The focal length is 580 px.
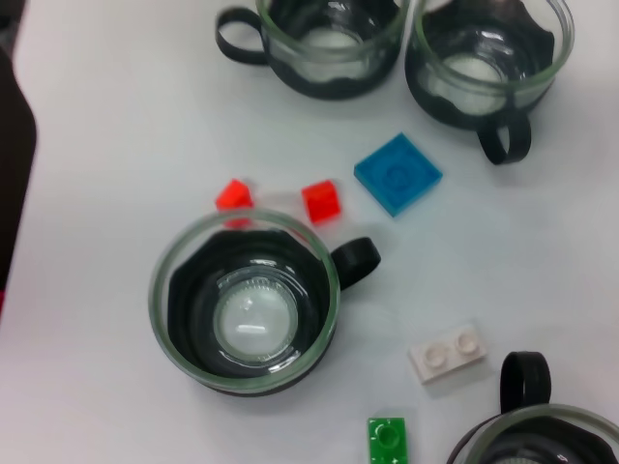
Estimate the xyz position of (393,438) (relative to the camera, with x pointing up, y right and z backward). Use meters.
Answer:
(-0.088, 0.033, -0.252)

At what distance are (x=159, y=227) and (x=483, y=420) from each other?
0.585ft

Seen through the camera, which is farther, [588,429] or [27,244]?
[27,244]

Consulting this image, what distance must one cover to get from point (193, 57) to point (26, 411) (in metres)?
0.203

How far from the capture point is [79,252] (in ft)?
0.956

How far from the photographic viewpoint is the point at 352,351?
10.63 inches

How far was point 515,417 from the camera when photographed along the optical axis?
212mm

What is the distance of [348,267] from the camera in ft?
0.864

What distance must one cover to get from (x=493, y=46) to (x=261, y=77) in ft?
0.425

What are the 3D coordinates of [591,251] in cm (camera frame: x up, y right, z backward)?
(-0.9, 13.4, -28.7)

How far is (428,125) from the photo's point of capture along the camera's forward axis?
1.039 ft

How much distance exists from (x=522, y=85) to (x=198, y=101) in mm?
169

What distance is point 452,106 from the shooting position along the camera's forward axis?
0.971 ft

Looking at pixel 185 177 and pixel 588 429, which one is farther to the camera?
pixel 185 177

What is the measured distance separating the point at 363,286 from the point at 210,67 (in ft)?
0.509

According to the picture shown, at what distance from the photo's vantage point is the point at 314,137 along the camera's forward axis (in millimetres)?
315

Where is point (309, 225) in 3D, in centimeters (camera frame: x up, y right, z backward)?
(0.4, -0.3, -29.6)

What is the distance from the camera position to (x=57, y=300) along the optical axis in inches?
11.10

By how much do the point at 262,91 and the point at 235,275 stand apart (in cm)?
11.3

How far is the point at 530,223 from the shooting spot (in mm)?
293

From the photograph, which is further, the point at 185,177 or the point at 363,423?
the point at 185,177

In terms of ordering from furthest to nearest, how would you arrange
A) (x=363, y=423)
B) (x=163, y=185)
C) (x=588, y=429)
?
(x=163, y=185) → (x=363, y=423) → (x=588, y=429)

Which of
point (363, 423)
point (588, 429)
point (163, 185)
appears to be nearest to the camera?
point (588, 429)
